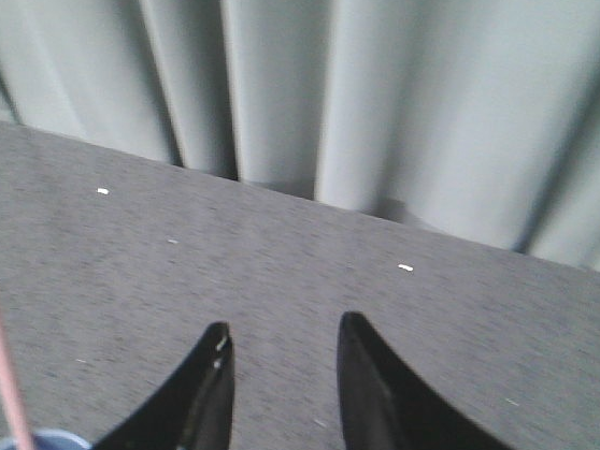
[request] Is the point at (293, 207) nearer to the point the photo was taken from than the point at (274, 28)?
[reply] no
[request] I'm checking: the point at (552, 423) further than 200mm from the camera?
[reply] yes
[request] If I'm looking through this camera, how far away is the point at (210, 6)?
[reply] 437mm
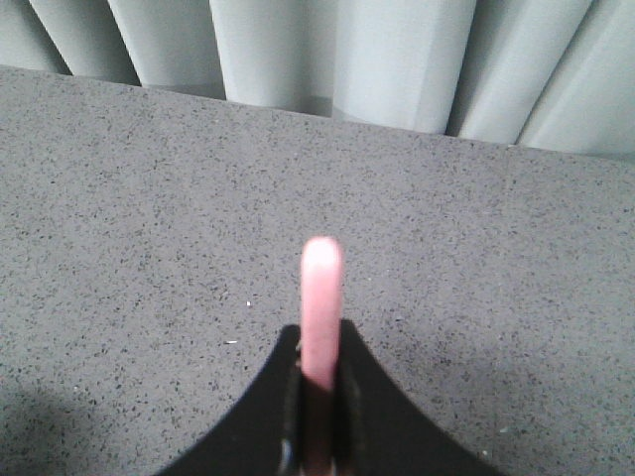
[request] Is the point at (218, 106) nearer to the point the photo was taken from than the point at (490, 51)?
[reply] no
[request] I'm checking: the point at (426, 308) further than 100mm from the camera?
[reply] yes
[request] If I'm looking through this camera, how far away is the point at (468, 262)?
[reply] 320mm
